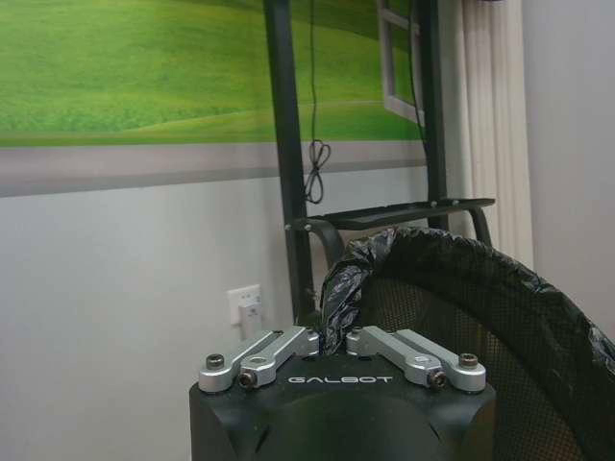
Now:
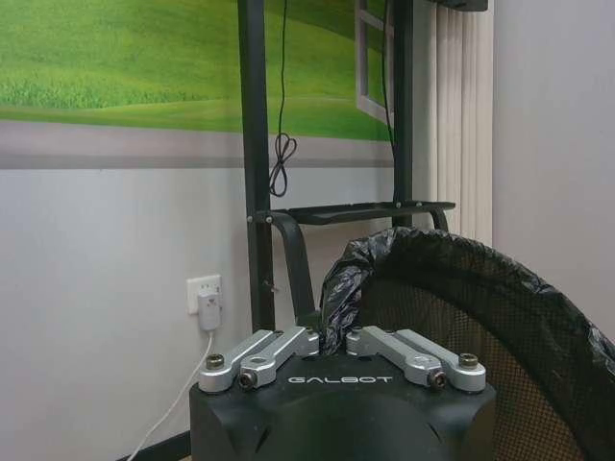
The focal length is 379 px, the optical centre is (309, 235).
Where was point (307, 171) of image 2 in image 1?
[341, 175]
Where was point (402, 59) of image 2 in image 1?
[429, 55]
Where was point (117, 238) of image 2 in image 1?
[160, 254]
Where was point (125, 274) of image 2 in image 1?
[168, 288]
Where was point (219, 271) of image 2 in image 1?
[259, 280]
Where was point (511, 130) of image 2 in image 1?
[547, 119]
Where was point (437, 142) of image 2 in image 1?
[471, 137]
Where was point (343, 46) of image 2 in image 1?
[368, 47]
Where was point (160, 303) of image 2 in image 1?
[203, 315]
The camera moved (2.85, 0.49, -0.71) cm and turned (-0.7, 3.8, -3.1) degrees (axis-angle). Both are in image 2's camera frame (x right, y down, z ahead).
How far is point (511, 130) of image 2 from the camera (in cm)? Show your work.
Match in image 1: (547, 119)
Lens distortion: small
Without the rotation = (547, 119) rotated by (0.7, -3.8, 3.1) degrees = (520, 130)
Parallax in x = 520 - 511 = 9 px, too small to triangulate
Estimated depth: about 133.1 cm
